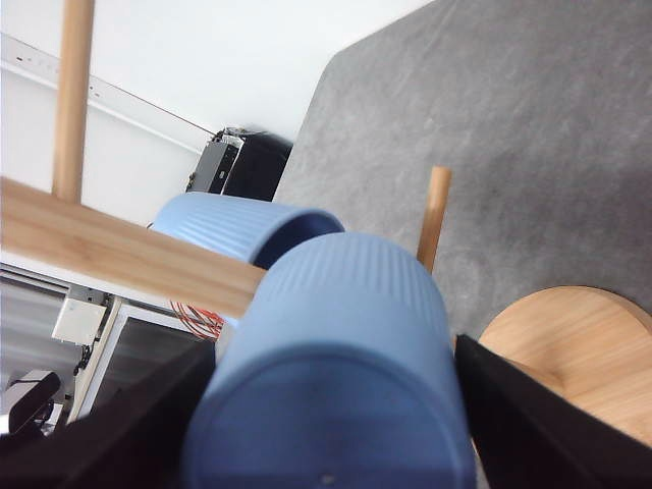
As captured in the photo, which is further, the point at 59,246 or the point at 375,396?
the point at 59,246

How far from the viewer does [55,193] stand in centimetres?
16.8

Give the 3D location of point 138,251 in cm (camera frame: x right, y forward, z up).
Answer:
(-7.5, 17.7, -0.3)

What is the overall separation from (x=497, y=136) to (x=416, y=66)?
23.0 centimetres

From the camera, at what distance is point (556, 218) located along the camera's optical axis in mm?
356

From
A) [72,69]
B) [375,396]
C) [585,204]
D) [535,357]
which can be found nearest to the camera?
[375,396]

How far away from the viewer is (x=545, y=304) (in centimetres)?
32.2

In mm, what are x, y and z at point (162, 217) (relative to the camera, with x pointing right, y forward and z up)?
(-106, 284, 16)

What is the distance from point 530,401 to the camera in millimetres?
90

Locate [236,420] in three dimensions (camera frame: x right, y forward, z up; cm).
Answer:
(-1.9, 8.8, -3.4)

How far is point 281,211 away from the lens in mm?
234

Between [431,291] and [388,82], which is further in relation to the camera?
[388,82]

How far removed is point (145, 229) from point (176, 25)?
107.4cm

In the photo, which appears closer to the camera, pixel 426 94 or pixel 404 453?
pixel 404 453

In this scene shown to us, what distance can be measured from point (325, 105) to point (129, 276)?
0.729 meters

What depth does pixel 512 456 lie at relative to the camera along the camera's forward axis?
9.4cm

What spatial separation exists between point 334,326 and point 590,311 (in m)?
0.263

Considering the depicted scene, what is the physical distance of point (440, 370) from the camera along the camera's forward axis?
93 millimetres

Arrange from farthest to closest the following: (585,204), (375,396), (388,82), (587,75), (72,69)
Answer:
(388,82)
(587,75)
(585,204)
(72,69)
(375,396)

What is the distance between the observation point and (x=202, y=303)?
192 mm

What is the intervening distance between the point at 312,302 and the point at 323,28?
0.839 m

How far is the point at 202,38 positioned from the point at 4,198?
106.1 cm

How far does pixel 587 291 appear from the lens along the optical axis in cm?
30.3
